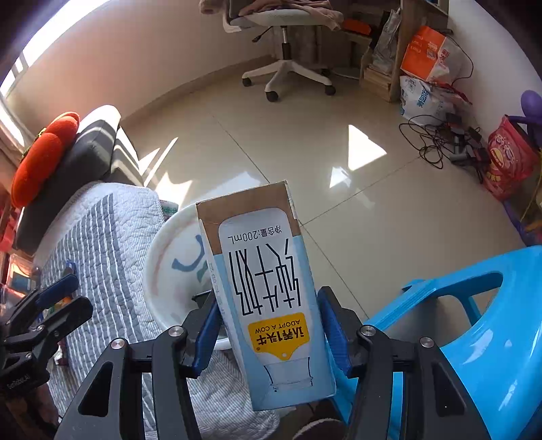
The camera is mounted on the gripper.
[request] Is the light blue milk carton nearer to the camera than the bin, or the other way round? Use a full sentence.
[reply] The bin and the light blue milk carton differ in depth, and the closer of them is the light blue milk carton.
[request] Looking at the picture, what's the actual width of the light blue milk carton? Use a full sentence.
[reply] A gripper closing on the light blue milk carton needs an opening of about 1.8 in.
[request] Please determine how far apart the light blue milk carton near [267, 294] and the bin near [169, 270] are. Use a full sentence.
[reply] The straight-line distance between the light blue milk carton and the bin is 9.3 in.
